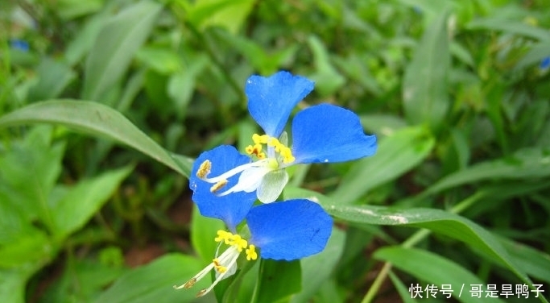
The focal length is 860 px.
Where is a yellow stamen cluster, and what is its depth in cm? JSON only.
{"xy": [270, 143], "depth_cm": 12.7}
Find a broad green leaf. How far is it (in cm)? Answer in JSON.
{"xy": [418, 220], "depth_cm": 13.0}
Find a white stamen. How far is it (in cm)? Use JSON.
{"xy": [236, 171], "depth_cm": 12.6}
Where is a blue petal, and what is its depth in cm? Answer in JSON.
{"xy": [329, 135], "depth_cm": 12.5}
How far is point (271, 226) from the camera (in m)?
0.123
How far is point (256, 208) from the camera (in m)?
0.123
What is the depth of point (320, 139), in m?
0.125
